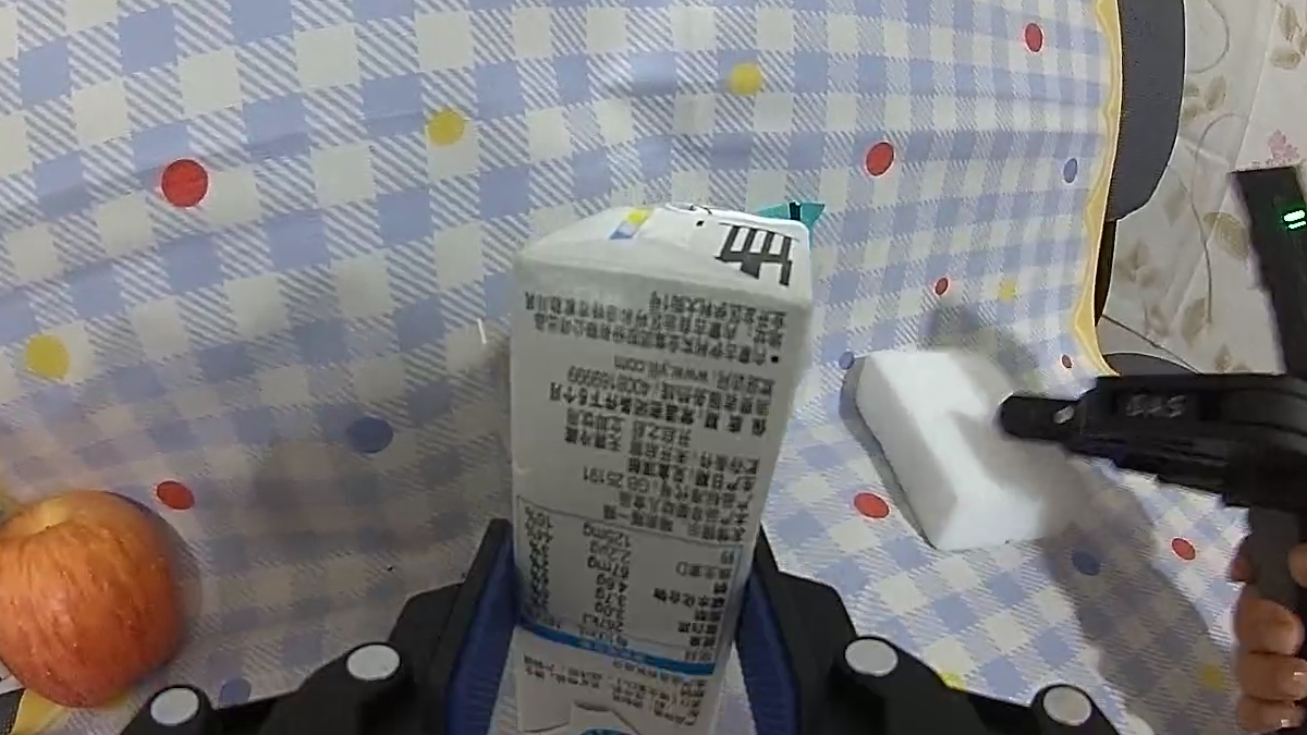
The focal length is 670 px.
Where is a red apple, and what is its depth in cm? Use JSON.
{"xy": [77, 598], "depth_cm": 14.5}
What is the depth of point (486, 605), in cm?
9.1
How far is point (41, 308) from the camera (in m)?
0.132
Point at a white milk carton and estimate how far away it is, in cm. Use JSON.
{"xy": [655, 445], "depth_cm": 8.8}
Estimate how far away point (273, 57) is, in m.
0.135
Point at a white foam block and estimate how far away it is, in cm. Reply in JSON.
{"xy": [949, 451], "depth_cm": 23.6}
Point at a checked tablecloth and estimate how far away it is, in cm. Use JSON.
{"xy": [404, 21], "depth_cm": 14.7}
